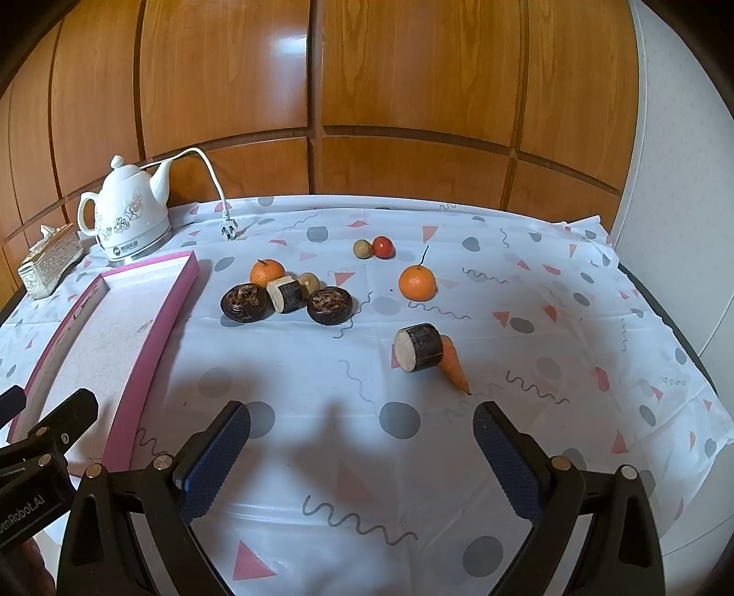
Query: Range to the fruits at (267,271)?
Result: About 28.1 cm from the camera.
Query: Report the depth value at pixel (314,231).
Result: The camera is 38.8 cm from pixel (314,231).
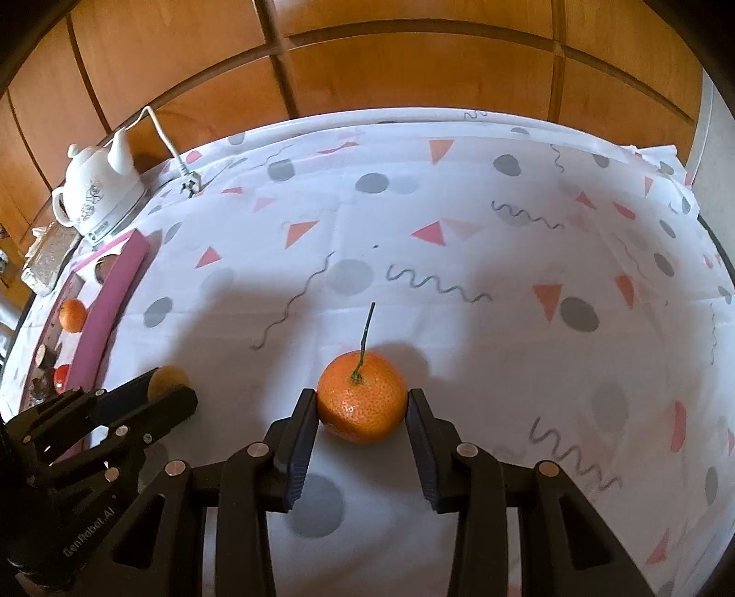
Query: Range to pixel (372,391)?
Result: About 10.6 cm from the camera.
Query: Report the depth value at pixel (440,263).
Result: The camera is 18.1 cm from pixel (440,263).
